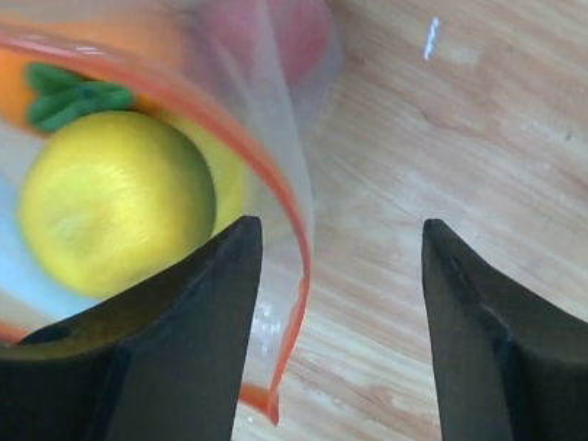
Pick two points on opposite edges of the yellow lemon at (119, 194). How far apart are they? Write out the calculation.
True span ≈ 7.2 cm
Endpoints: (27, 241), (201, 154)
Span in pixels = √((201 − 27)² + (241 − 154)²) = 195 px
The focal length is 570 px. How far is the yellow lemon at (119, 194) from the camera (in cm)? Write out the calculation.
Depth = focal length × true span ÷ span in pixels = 570 × 7.2 ÷ 195 = 21.0 cm
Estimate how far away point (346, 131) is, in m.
0.360
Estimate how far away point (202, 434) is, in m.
0.094
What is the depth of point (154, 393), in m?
0.073
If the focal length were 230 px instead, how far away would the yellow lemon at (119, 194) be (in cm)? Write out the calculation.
Depth = focal length × true span ÷ span in pixels = 230 × 7.2 ÷ 195 = 8.5 cm
